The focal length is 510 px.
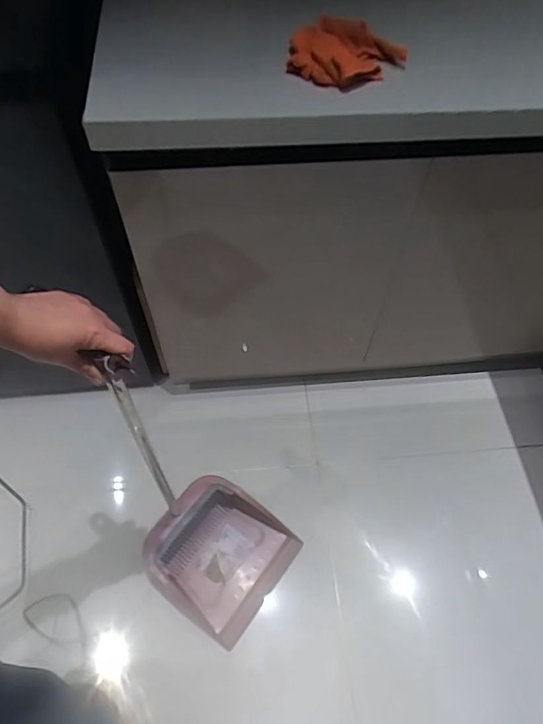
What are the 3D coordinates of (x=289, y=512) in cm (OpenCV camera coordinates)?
(4.2, 34.6, 117.3)

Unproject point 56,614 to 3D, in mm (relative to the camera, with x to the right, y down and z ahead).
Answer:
(-436, 511, 1038)

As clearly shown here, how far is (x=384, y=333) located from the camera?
4.455 ft

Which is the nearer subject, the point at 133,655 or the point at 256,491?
the point at 133,655

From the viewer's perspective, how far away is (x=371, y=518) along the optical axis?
116.4 cm

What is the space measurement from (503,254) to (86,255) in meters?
0.82

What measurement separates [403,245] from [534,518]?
70.7 centimetres

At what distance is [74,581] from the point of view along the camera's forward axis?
3.521 feet

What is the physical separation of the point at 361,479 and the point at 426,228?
58.8 cm

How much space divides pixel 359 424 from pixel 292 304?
38.0cm

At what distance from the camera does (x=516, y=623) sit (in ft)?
3.63

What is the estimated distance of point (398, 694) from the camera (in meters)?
1.01

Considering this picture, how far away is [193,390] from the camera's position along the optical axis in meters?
1.29

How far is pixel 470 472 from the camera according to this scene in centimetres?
124.0

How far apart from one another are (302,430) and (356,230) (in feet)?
1.64

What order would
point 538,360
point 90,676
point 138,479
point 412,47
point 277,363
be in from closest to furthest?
point 412,47 < point 90,676 < point 138,479 < point 538,360 < point 277,363

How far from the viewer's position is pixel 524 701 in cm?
103.0

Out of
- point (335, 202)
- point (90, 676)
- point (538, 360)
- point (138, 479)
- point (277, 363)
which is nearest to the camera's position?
point (335, 202)

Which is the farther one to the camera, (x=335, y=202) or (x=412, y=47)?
(x=335, y=202)

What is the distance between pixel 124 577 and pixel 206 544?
0.606 ft

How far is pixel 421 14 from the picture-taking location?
695 mm

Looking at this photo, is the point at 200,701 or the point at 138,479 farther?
the point at 138,479

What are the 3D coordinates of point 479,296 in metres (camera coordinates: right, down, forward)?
(0.481, -0.152, 1.186)
